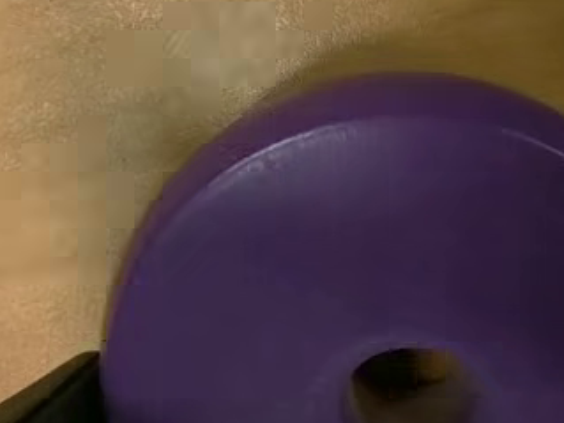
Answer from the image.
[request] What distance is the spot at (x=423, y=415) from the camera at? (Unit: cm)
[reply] 9.4 centimeters
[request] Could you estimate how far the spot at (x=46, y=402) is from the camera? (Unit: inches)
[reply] 3.0 inches
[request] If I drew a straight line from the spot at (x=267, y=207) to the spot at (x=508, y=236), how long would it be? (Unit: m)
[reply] 0.026 meters
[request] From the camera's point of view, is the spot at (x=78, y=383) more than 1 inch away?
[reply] yep
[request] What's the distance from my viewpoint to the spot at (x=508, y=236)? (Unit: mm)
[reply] 73 millimeters
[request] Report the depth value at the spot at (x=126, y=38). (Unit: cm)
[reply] 9.7 centimeters
